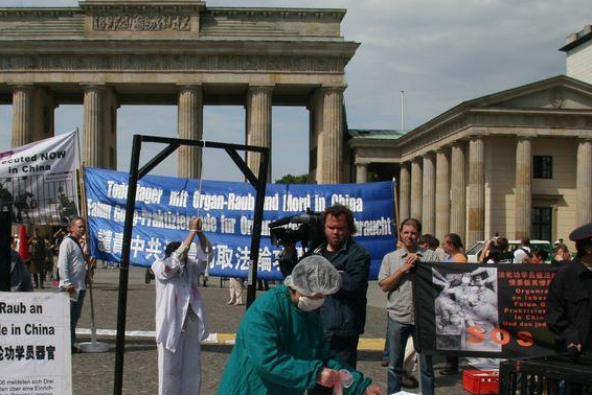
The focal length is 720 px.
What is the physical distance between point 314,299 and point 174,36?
163 feet

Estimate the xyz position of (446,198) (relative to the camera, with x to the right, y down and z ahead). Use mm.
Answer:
(10693, 106, 53371)

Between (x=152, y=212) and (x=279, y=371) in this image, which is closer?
(x=279, y=371)

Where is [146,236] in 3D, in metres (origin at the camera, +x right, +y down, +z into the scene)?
(-1.66, 0.43, 7.81)

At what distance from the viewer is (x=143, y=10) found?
5187cm

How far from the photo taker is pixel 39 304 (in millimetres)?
2918

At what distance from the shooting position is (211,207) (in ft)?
28.1

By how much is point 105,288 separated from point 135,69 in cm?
3135

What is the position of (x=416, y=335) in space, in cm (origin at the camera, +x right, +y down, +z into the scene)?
(126, 147, 768)

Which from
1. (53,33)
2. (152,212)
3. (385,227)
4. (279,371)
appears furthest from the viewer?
(53,33)

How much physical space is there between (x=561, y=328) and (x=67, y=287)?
23.0 ft

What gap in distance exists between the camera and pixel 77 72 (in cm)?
5044

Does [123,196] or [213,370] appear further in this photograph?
[213,370]

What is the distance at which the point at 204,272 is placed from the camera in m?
7.57

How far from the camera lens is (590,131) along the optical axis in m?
50.3

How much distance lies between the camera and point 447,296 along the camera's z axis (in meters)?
7.92

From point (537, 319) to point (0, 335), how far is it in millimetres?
6547

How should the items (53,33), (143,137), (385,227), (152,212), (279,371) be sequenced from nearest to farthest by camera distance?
(279,371), (143,137), (152,212), (385,227), (53,33)

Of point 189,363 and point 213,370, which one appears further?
point 213,370

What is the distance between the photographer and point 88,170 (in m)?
8.24

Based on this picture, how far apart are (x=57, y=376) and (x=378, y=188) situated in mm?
6940

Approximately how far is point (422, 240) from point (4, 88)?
46248mm

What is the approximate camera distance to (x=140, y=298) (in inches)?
788
